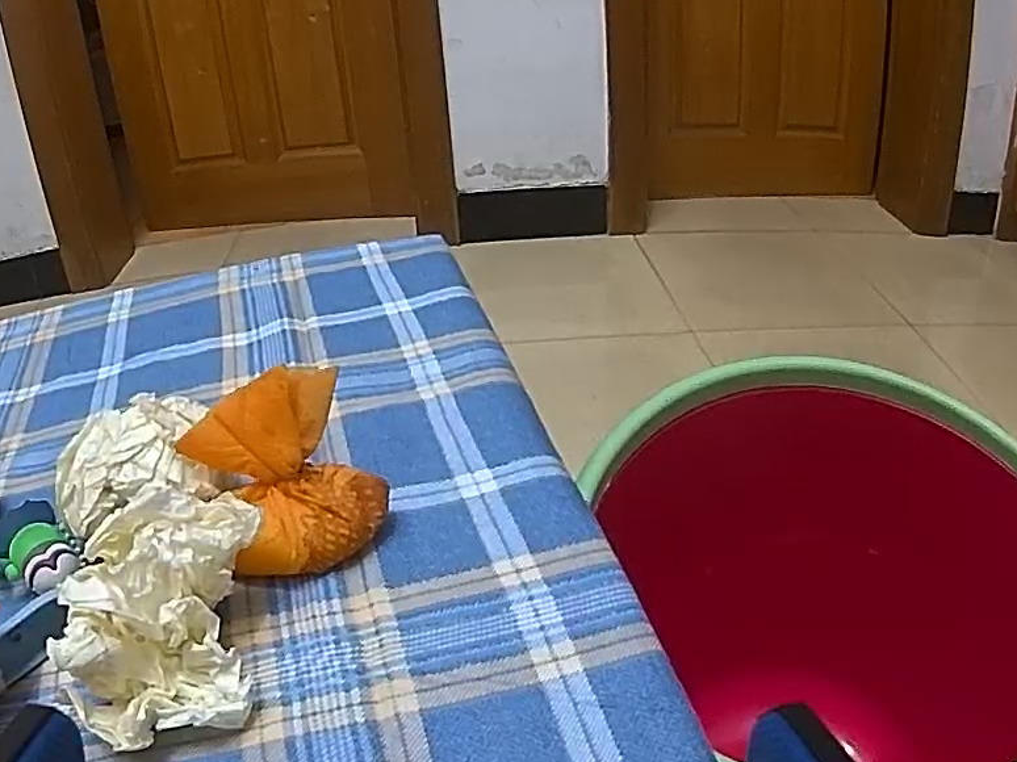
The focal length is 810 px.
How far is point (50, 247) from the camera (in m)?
1.84
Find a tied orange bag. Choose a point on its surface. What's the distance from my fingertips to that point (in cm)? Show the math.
Where the fingertips would meet: at (417, 704), depth ≈ 12.9 cm
Tied orange bag: at (298, 489), depth ≈ 26.3 cm
Ahead = object depth − fingertip depth = 26.3 − 12.9 = 13.4 cm
Right of the fingertips ≈ -3.8 cm
Down from the fingertips ≈ -3.4 cm
Total distance = √(ahead² + right² + down²) = √(13.4² + (-3.8)² + (-3.4)²) = 14.3 cm
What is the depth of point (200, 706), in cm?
21.1
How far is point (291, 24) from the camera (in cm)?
172.9
